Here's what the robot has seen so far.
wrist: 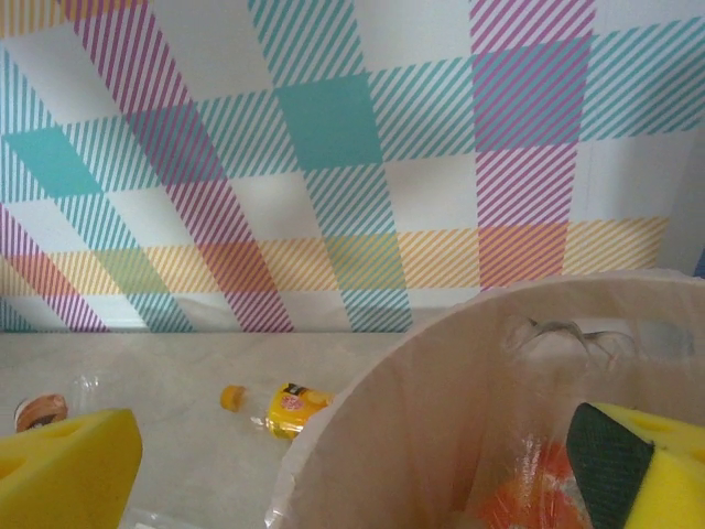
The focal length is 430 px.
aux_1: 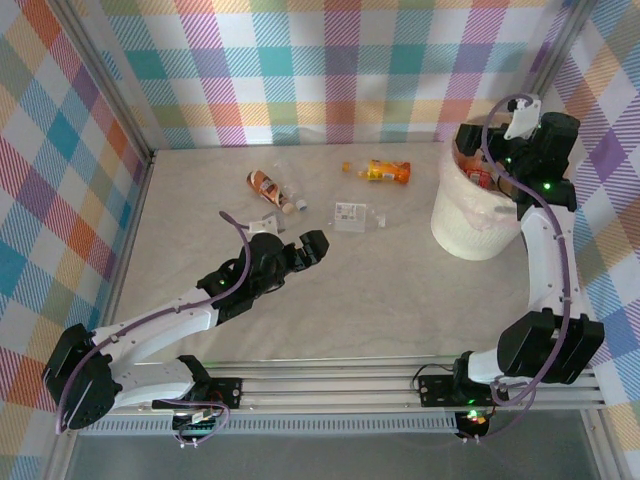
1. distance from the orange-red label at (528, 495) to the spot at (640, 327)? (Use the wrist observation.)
0.117 m
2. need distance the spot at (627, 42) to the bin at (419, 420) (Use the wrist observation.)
0.317 m
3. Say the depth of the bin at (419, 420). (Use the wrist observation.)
0.218 m
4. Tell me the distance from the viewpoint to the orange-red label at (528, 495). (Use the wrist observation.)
0.249 m
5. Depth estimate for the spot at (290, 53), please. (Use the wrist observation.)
0.373 m
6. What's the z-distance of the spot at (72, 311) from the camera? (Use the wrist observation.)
0.724 m
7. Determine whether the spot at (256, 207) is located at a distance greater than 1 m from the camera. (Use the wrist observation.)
no
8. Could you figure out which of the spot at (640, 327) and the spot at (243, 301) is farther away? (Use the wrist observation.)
the spot at (243, 301)
